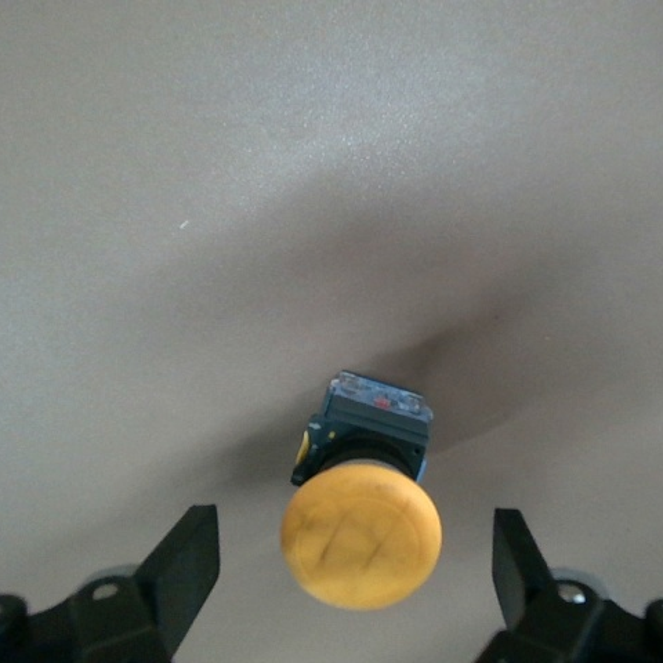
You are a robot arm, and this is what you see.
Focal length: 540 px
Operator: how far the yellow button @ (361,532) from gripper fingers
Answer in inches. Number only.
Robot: 1.6
